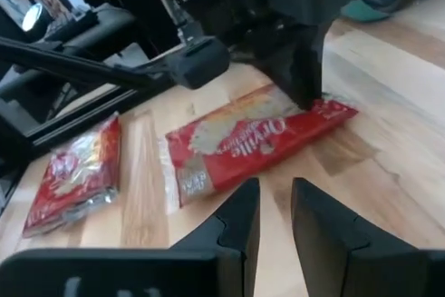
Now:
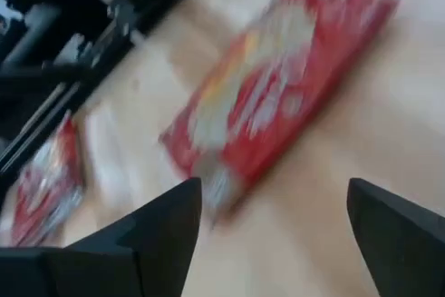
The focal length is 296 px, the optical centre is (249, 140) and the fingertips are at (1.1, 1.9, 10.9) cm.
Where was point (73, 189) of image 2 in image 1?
[108, 188]
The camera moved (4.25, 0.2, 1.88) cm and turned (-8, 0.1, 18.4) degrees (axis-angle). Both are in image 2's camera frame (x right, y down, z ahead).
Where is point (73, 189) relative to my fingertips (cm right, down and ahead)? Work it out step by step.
Match in image 1: (108, 188)
Lens distortion: small
Corrected for the turn = (108, 188) rotated by (8, -0.1, -18.4) degrees = (126, 188)
Disparity in x = 126 - 73 = 53 px
Pixels from centre = 126 - 249 = -123 px
Depth = (focal length · move right - pixels from centre · move ahead) / disparity = (296 · 4.25 - (-123) · 1.88) / 53 = (1258 - (-231.24)) / 53 = 1489.24 / 53 = 28.1 cm
Right of the camera ≈ -16.9 cm
Down from the camera ≈ 4.7 cm
From the fingertips = (right, down, depth) - fingertips = (-16.9, 4.7, 28.1) - (1.1, 1.9, 10.9) = (-18.0, 2.8, 17.2) cm
If I closed now, would that point be between the fingertips? no
